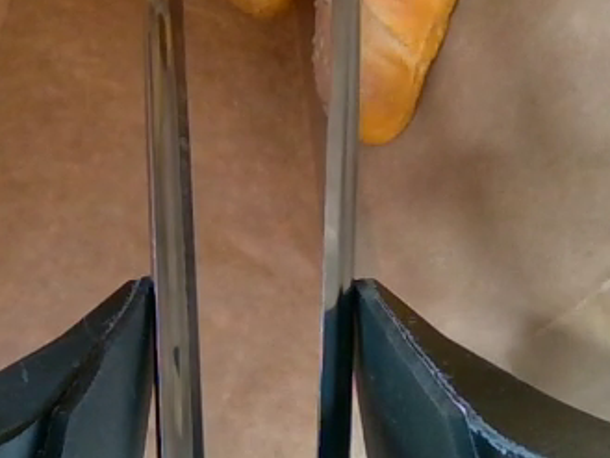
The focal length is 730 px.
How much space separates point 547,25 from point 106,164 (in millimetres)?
132

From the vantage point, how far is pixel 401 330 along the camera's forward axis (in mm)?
106

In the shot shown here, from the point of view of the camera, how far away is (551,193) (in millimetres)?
192

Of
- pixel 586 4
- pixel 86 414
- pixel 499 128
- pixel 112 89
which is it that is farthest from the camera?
pixel 112 89

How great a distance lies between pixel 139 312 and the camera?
11.8cm

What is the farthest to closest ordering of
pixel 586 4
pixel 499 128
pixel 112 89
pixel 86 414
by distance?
1. pixel 112 89
2. pixel 499 128
3. pixel 586 4
4. pixel 86 414

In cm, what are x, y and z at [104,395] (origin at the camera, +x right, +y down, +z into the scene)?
(-2.6, 2.2, 9.5)

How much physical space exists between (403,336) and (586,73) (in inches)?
4.33

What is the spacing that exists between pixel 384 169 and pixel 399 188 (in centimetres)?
1.1

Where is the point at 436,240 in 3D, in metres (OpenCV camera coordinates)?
(0.041, 0.003, 0.233)

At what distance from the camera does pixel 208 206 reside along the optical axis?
23.1cm

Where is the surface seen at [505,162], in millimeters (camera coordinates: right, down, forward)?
(56, -19, 208)

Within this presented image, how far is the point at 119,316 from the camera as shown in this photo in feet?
0.364

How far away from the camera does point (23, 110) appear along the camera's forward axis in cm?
21.6

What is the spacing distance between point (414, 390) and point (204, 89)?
17.1cm

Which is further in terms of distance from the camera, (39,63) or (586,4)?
(39,63)

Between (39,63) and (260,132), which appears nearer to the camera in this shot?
(39,63)

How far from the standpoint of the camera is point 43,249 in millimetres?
201

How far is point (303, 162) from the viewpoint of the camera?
0.827 ft

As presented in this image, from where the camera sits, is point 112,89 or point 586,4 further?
point 112,89

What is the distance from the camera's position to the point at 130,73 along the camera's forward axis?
0.235 m
